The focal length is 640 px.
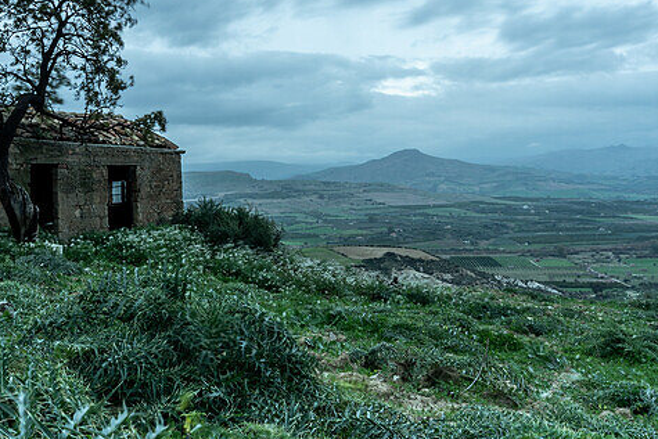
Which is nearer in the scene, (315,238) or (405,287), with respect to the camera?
(405,287)

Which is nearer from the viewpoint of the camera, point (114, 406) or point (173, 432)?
point (173, 432)

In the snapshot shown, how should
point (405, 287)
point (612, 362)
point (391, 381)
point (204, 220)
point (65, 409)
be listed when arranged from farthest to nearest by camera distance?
point (204, 220) > point (405, 287) > point (612, 362) > point (391, 381) > point (65, 409)

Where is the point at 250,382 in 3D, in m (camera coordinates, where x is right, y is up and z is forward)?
(-0.61, -1.20, 4.77)

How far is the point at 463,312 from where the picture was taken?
40.7 ft

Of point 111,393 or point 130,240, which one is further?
point 130,240

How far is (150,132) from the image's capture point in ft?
72.9

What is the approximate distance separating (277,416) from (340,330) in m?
5.22

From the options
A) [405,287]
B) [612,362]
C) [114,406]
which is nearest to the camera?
[114,406]

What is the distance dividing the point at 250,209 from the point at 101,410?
20.2m

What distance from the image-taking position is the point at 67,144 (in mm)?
18097

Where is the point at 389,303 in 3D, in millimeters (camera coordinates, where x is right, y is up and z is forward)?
(1083, -1587, 12462)

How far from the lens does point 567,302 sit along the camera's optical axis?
18.7m

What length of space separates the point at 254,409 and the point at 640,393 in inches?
202

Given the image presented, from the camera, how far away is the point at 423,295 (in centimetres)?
1360

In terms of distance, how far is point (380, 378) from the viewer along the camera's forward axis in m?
7.10

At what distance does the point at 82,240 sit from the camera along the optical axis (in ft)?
52.7

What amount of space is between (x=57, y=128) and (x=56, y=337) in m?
15.6

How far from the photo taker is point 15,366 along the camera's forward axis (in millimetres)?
2813

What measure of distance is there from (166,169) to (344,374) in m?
16.2

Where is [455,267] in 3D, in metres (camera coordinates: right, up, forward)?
(5.04, -1.94, 27.22)

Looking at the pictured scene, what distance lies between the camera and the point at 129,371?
4011 millimetres

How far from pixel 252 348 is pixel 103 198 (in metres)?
15.9
